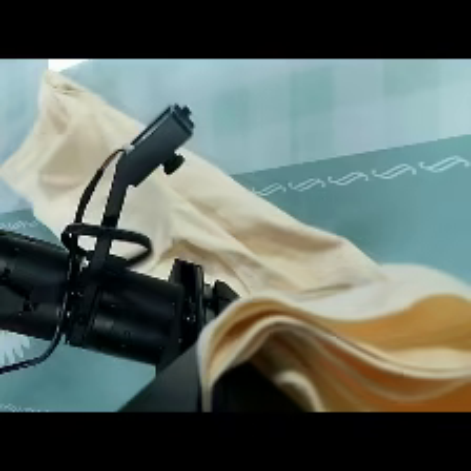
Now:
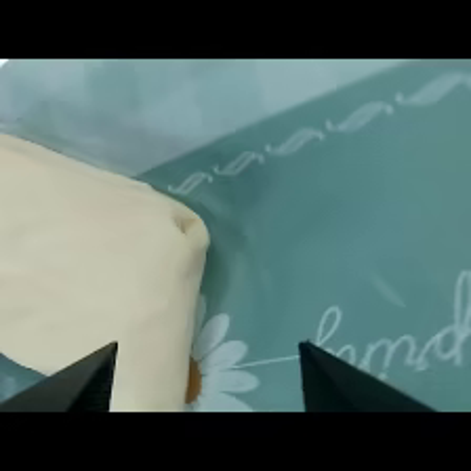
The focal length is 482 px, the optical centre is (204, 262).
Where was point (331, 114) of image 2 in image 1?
[368, 163]
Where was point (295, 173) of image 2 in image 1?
[335, 194]
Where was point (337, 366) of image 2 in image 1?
on the gripper
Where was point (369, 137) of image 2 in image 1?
[388, 182]
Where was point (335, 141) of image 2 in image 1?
[366, 180]
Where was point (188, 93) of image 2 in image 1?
[275, 125]
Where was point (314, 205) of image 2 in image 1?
[342, 216]
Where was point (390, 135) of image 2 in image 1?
[402, 184]
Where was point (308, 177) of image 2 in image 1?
[343, 198]
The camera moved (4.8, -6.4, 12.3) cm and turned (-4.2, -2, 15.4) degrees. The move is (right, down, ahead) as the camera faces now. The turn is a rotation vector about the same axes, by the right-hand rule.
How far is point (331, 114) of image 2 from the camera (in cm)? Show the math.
Same point in image 1: (368, 163)
Lens distortion: small
Without the rotation = (368, 163) rotated by (4.2, 2, -15.4) degrees = (352, 81)
Disparity in y = 81 − 114 = -33 px
Pixels from centre = 81 − 262 = -181 px
Depth = (focal length × move down − pixels from centre × move ahead) ÷ disparity = (482 × (-6.4) − (-181) × 12.3) ÷ (-33) = (-3084.8 − (-2226.3)) ÷ (-33) = -858.5 ÷ (-33) = 26.0 cm
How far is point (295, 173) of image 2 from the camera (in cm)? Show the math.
Same point in image 1: (335, 194)
Lens distortion: small
Without the rotation = (335, 194) rotated by (4.2, 2, -15.4) degrees = (327, 121)
Disparity in y = 121 − 173 = -52 px
Pixels from centre = 121 − 262 = -141 px
Depth = (focal length × move down − pixels from centre × move ahead) ÷ disparity = (482 × (-6.4) − (-141) × 12.3) ÷ (-52) = (-3084.8 − (-1734.3)) ÷ (-52) = -1350.5 ÷ (-52) = 26.0 cm
